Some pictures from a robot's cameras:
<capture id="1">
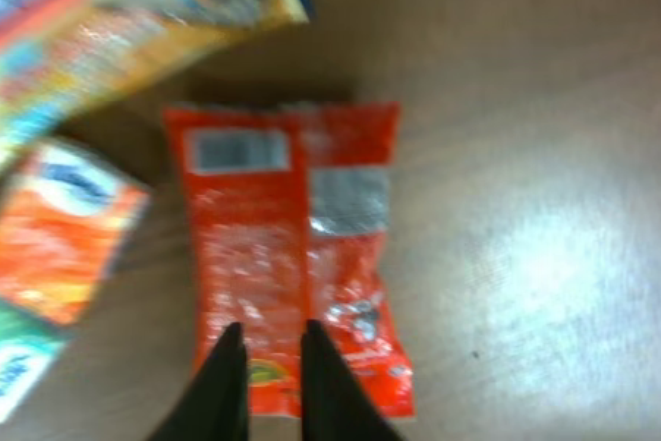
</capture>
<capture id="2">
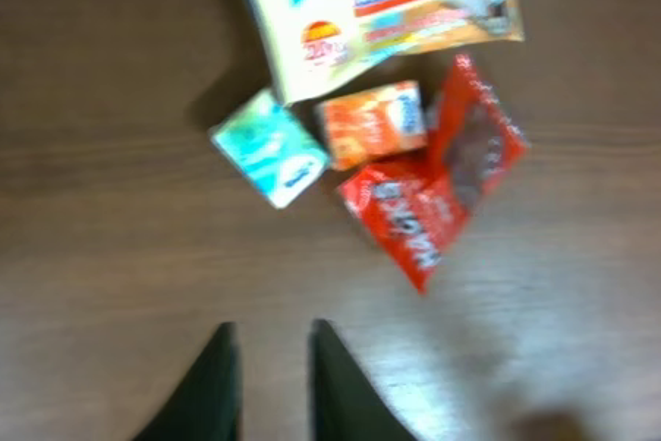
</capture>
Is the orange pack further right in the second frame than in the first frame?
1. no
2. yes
2.

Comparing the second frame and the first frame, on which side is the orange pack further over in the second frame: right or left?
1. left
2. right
2.

